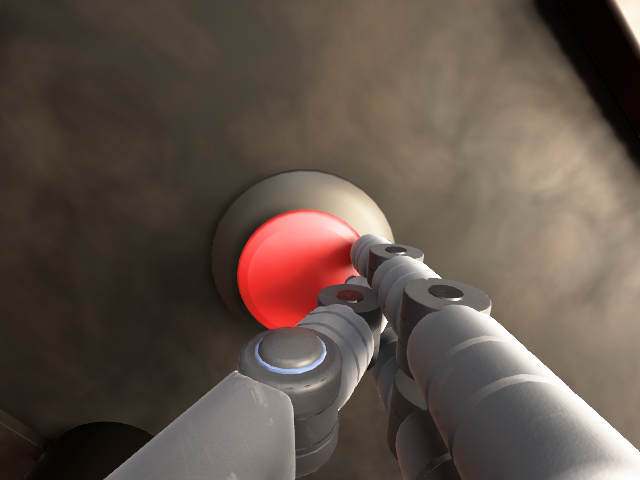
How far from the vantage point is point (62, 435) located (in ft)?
0.726

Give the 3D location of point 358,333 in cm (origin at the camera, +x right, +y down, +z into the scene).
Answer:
(1.2, 3.0, 10.5)

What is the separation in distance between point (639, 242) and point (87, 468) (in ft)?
1.192

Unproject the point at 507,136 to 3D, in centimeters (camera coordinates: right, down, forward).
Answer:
(10.6, -5.9, 18.8)

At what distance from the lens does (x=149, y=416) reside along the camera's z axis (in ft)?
0.744

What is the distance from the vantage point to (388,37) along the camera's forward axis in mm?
171

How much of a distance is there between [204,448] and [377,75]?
17.8 cm

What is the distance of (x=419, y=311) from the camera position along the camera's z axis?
0.087 m

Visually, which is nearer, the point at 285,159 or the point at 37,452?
the point at 285,159

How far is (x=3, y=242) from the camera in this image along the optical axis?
0.189 metres

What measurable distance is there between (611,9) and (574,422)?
0.636ft

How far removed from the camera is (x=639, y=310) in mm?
224

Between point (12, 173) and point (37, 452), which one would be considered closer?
point (12, 173)

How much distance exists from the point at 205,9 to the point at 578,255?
25.7cm

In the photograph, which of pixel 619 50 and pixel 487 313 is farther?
pixel 619 50

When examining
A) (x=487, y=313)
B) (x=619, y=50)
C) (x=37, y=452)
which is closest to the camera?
(x=487, y=313)

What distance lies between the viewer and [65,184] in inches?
7.18

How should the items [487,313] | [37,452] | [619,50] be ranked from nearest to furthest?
[487,313] < [619,50] < [37,452]

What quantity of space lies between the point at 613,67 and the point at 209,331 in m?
0.270

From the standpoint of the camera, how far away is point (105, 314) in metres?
0.205

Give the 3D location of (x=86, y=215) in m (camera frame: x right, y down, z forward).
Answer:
(-0.132, -0.014, 0.188)

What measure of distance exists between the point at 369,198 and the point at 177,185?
108mm

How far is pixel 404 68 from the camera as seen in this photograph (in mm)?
176
